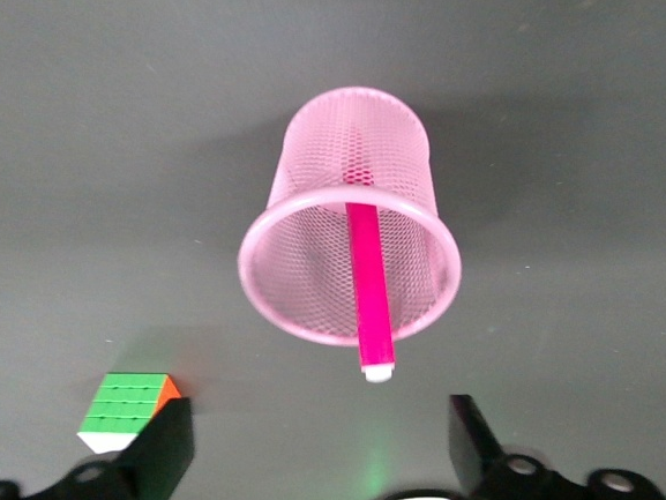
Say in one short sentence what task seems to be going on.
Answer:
A robot gripper seems to be picking up or sorting small items on a grey surface.
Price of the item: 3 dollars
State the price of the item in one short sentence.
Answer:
The item's price is 3 dollars.
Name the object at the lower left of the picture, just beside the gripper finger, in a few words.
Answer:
a puzzle cube
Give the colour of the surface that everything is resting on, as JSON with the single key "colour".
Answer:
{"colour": "grey"}
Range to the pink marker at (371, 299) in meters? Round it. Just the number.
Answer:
0.20
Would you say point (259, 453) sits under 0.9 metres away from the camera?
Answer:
Yes.
